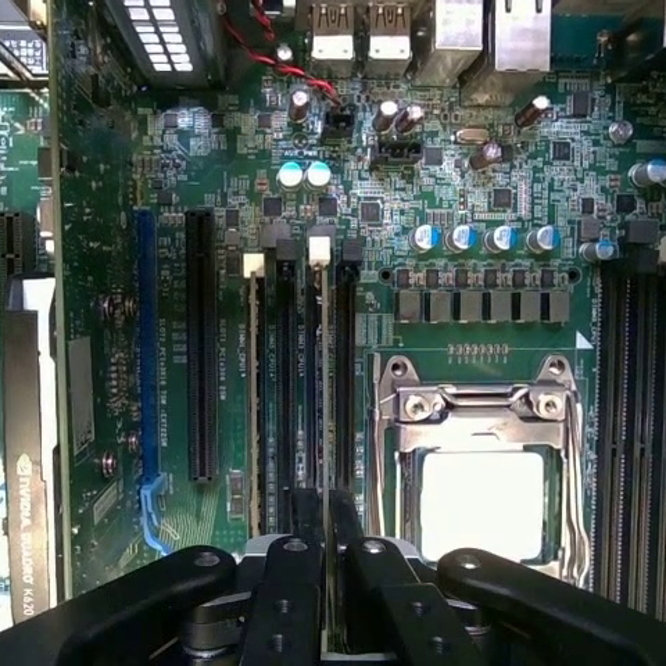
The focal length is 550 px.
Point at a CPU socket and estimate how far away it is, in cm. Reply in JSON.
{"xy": [477, 487], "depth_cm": 18.6}
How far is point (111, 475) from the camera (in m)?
0.145
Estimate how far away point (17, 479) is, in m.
0.119
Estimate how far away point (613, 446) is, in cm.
19.2
